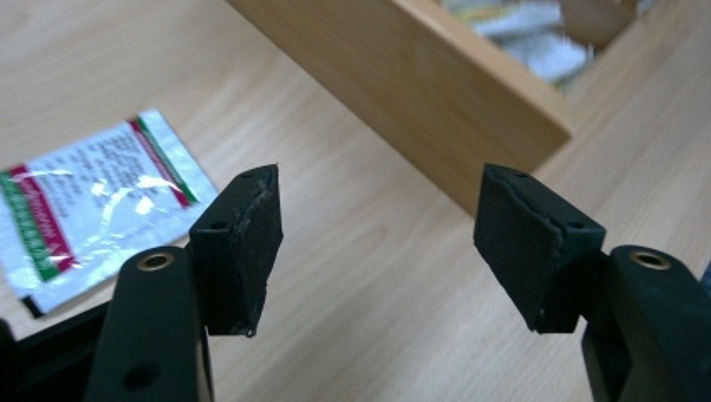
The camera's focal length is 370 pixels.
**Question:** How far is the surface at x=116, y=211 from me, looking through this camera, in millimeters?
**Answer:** I'd estimate 153 mm.

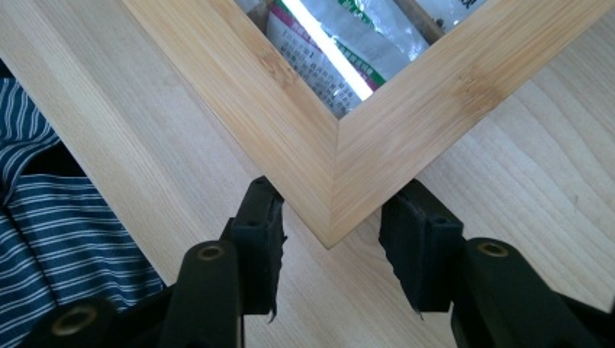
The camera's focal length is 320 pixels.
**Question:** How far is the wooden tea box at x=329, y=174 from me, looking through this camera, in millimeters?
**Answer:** I'd estimate 82 mm.

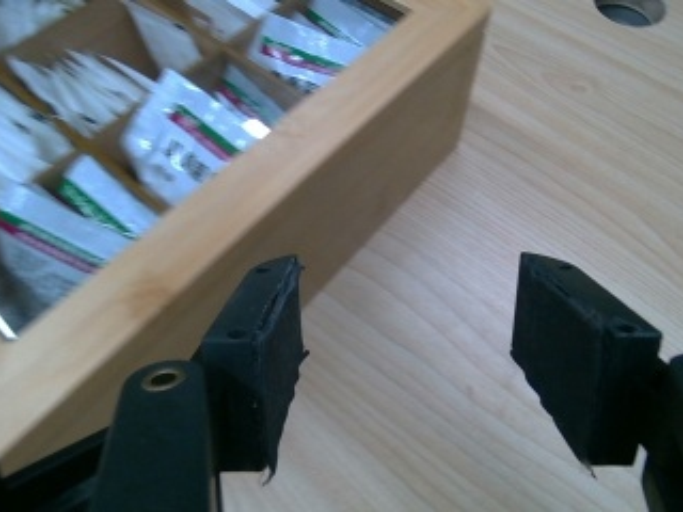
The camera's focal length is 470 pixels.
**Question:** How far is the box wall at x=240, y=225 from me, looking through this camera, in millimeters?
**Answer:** I'd estimate 144 mm.

